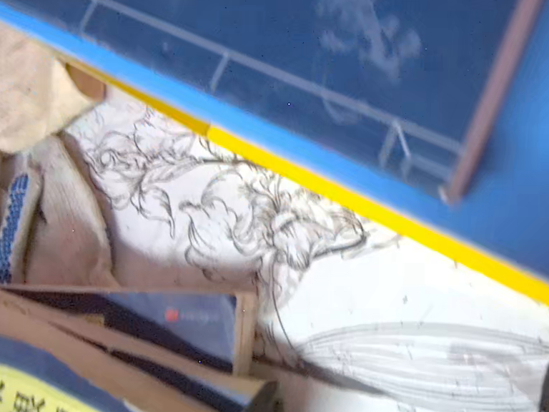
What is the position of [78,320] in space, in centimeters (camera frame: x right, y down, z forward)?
(-9.6, 5.3, 30.5)

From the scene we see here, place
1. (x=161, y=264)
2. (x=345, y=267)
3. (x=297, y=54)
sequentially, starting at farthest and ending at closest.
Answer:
(x=161, y=264) → (x=345, y=267) → (x=297, y=54)

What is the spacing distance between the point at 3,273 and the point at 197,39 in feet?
0.908

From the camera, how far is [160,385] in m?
0.267

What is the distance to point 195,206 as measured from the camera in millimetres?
322

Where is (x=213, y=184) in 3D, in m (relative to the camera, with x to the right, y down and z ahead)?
(-0.033, -0.014, 0.320)

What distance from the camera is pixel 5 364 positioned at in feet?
0.925

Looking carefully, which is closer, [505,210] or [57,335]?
[505,210]

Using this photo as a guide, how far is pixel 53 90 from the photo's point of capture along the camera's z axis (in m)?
0.373

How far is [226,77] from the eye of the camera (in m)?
0.125

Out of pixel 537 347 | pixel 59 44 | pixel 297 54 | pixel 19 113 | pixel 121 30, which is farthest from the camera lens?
pixel 19 113

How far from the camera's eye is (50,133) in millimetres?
381

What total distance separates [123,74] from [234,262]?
0.156 meters

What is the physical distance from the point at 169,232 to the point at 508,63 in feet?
0.844

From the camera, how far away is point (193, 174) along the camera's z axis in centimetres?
32.8

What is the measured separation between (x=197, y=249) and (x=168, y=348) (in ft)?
0.176

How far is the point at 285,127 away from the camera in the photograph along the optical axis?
0.382ft

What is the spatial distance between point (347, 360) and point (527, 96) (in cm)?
18.5

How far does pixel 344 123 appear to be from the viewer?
0.108 m

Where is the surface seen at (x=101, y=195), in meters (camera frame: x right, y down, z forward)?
(-0.104, -0.010, 0.356)

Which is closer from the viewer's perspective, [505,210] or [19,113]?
[505,210]

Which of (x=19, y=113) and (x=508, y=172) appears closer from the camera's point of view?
(x=508, y=172)

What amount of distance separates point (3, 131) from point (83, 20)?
0.910 ft
